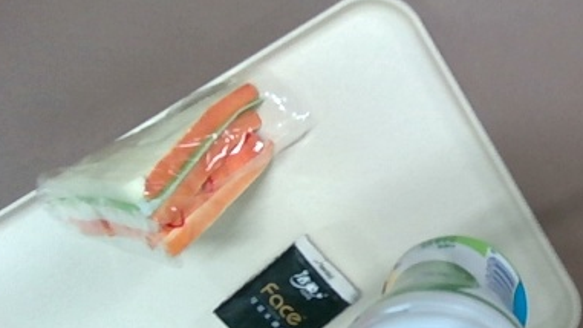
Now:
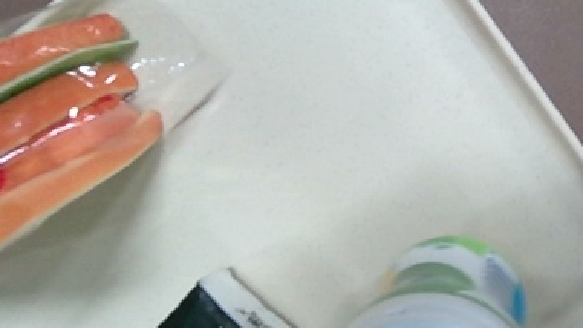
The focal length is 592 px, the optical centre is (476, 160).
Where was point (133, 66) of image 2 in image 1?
[260, 114]
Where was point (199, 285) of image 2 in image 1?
[294, 245]
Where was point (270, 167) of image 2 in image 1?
[335, 180]
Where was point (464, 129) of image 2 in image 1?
[451, 170]
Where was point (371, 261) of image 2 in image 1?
[389, 239]
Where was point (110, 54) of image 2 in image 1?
[251, 108]
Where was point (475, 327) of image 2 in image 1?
moved
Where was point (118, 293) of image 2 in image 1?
[237, 243]
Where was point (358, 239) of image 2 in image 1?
[383, 226]
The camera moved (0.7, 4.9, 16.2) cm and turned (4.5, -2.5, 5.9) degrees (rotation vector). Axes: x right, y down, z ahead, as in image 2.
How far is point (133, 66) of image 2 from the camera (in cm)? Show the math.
In image 1: (260, 114)
Lens distortion: small
With the camera's turn undone = (260, 114) rotated by (-4.5, 2.5, -5.9) degrees = (288, 182)
Disparity in x = 288 - 133 = 155 px
Pixels from centre = 288 - 476 = -188 px
Depth = (focal length · move right - pixels from centre · move ahead) / disparity = (592 · 0.7 - (-188) · 16.2) / 155 = (414.4 - (-3045.6)) / 155 = 3460 / 155 = 22.3 cm
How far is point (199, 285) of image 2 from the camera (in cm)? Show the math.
In image 1: (294, 245)
Lens distortion: small
With the camera's turn undone = (294, 245) rotated by (-4.5, 2.5, -5.9) degrees = (331, 309)
Disparity in x = 331 - 199 = 132 px
Pixels from centre = 331 - 476 = -145 px
Depth = (focal length · move right - pixels from centre · move ahead) / disparity = (592 · 0.7 - (-145) · 16.2) / 132 = (414.4 - (-2349)) / 132 = 2763.4 / 132 = 20.9 cm
